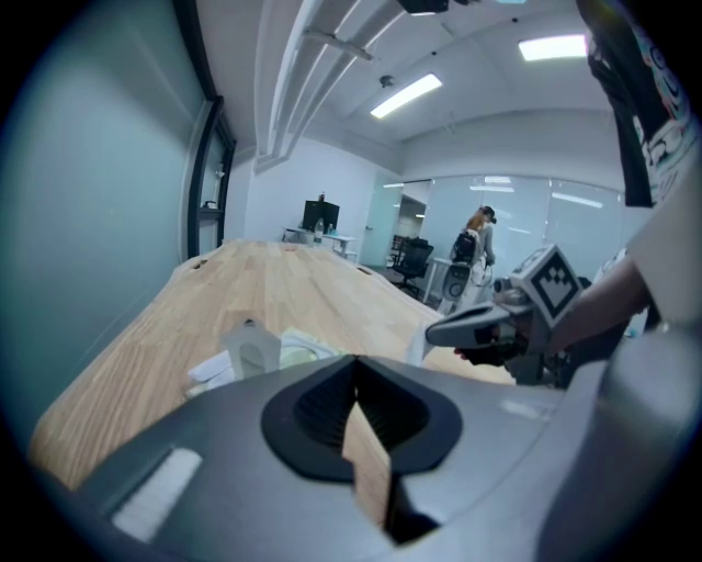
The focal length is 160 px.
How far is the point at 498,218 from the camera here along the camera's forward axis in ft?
7.033

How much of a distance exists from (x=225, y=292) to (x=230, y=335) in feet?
1.128

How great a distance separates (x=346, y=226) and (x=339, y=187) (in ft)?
2.917

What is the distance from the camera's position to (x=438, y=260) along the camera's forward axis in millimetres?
2434

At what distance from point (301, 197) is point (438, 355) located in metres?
3.476

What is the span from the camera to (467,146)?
7.698 ft

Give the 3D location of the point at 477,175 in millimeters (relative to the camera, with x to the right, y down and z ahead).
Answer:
(2257, -1841, 2331)

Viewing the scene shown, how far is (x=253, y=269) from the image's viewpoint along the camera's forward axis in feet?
1.733

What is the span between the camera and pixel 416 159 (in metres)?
3.466

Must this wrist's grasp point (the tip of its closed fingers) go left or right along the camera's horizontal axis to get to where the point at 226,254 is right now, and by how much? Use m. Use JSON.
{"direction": "left", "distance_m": 0.585}

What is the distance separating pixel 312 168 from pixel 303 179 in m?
0.298

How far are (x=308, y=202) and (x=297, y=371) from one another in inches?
111.05

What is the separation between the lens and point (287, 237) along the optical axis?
2.903 meters

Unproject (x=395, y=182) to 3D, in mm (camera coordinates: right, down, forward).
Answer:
(1084, -2447, 3957)

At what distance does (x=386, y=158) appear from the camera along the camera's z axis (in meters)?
3.619

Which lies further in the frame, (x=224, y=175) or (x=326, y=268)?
(x=224, y=175)

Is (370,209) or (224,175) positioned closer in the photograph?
(224,175)

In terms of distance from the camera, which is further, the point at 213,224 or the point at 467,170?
the point at 467,170

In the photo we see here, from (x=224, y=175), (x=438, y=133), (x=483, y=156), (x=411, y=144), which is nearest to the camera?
(x=224, y=175)

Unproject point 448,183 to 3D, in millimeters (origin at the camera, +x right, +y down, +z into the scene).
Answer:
(1937, -1897, 2894)

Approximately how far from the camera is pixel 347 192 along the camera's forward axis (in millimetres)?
3460

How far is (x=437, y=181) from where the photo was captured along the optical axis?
10.225 feet

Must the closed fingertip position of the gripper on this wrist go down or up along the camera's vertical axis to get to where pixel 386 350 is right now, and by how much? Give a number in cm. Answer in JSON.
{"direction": "down", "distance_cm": 7.8}

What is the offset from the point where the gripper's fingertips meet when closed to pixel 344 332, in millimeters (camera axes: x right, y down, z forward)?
(-25, 54, 194)

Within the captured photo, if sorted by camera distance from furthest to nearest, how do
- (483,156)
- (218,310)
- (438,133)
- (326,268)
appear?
(438,133)
(483,156)
(326,268)
(218,310)

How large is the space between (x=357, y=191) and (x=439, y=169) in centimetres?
189.7

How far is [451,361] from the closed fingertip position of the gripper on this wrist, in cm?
24.9
